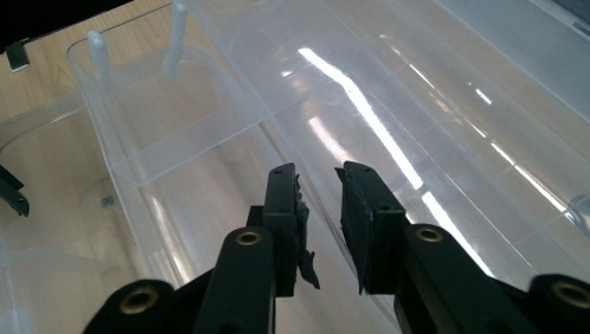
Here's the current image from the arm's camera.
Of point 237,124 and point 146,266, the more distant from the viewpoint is point 237,124.
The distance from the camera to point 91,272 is 276 millimetres.
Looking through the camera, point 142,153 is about 328 millimetres away.
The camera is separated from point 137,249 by 284 millimetres.
